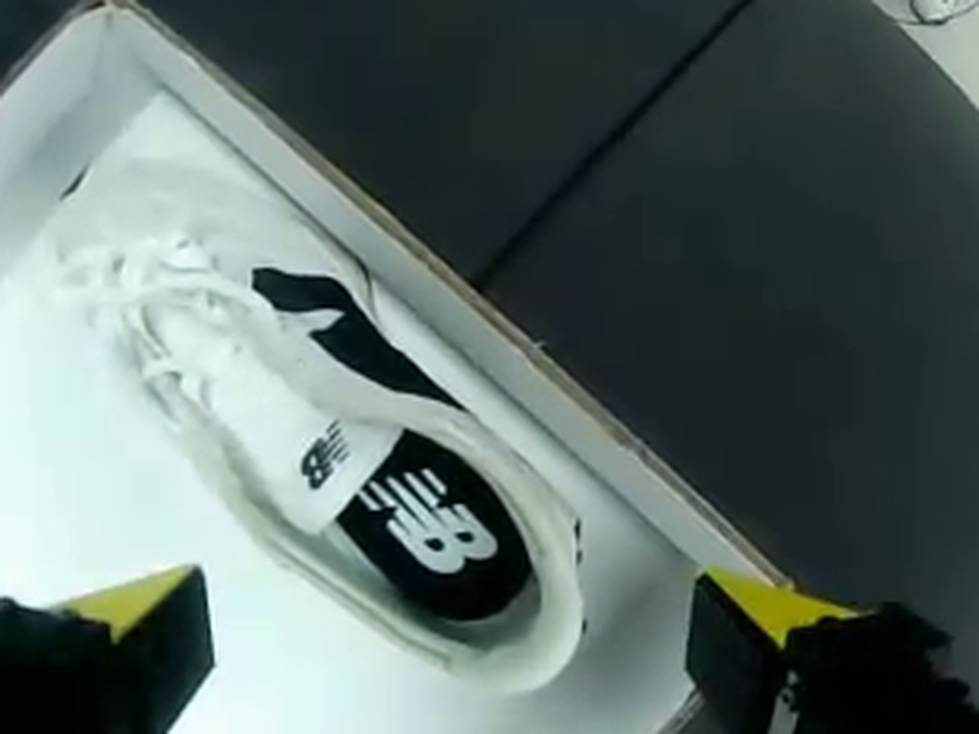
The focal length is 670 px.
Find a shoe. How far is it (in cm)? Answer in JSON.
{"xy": [360, 474], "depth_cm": 22.5}
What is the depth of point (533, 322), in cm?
31.8
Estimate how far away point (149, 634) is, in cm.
7.7
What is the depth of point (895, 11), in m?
1.153
